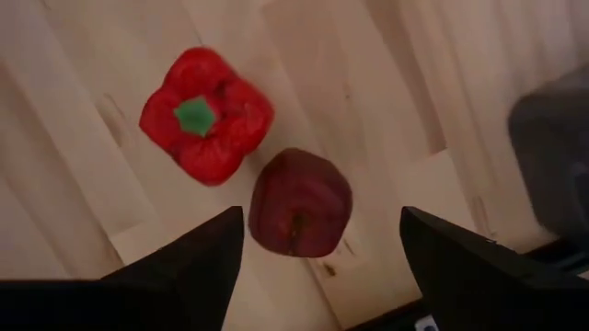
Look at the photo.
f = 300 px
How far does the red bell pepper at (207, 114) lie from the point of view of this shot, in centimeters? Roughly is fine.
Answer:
15 centimeters, roughly.
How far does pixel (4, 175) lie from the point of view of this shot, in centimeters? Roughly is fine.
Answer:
22 centimeters, roughly.
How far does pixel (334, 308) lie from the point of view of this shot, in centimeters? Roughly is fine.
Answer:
26 centimeters, roughly.
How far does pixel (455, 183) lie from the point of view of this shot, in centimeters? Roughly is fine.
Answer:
24 centimeters, roughly.
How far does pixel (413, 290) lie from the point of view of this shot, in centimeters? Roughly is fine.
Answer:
25 centimeters, roughly.
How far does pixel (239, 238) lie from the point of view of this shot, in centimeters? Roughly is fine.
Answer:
10 centimeters, roughly.
